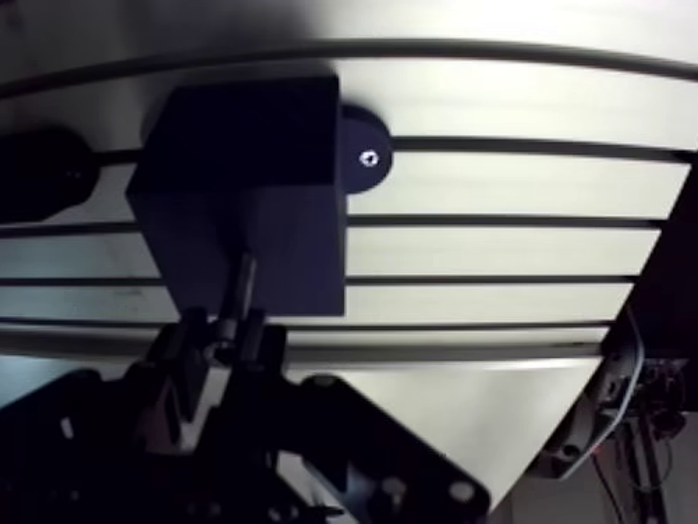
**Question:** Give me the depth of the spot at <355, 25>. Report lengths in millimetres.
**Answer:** 200 millimetres.

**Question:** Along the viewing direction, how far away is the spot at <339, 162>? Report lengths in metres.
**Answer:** Somewhere near 0.185 metres.

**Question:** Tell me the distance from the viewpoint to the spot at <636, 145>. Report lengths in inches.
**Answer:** Depth: 9.7 inches.

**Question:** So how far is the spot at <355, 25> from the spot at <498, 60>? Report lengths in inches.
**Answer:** It's about 2.4 inches.

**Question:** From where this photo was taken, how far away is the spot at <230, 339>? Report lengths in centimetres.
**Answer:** Estimated at 16.9 centimetres.

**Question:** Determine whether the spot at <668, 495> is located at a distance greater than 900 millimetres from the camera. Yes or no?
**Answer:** Yes

